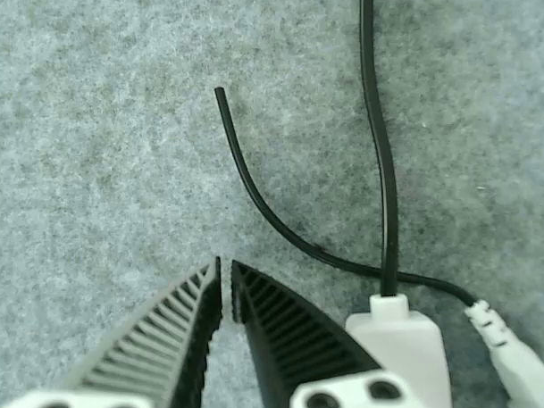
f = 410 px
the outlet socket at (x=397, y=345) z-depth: 11.9 cm
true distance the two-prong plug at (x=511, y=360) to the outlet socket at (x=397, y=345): 3.4 cm
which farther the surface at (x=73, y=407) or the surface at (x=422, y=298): the surface at (x=422, y=298)
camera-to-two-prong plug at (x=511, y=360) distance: 12.1 cm
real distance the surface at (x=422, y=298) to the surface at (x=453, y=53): 8.3 cm
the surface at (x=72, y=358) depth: 14.3 cm
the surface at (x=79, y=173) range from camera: 14.6 cm
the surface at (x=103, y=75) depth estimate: 14.7 cm
